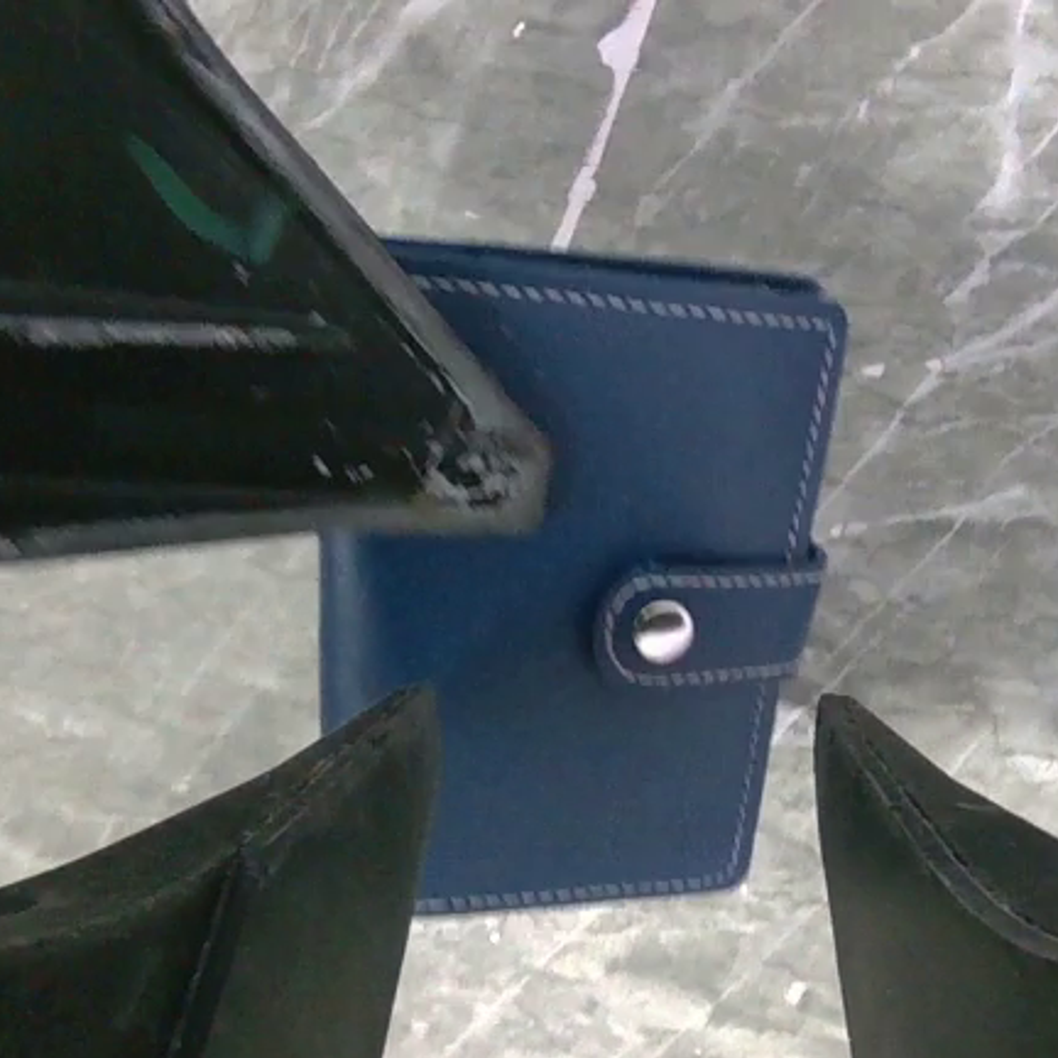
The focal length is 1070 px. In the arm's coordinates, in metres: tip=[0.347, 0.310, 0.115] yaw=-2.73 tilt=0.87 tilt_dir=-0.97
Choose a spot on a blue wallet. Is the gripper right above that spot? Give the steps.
Blue wallet: at (601, 635)
Spot straight below the gripper: (654, 697)
Gap right in the image ≈ -0.006 m
Gap up in the image ≈ 0.010 m
Image right, in the arm's axes = (cos(yaw), sin(yaw)) = (cos(-2.73), sin(-2.73)) = (-0.916, -0.400)
Image up, in the arm's axes = (-sin(yaw), cos(yaw)) = (0.400, -0.916)
Move = gap right × image right + gap up × image up = -0.006 × (-0.916, -0.400) + 0.010 × (0.400, -0.916) = (0.009, -0.007) m
New position = tip + move = (0.347, 0.310) + (0.009, -0.007) = (0.356, 0.303) m
Distance to move = √(0.009² + (-0.007)²) = 0.011 m
Lined up (within 0.02 m)? 0.011 < 0.02, so yes
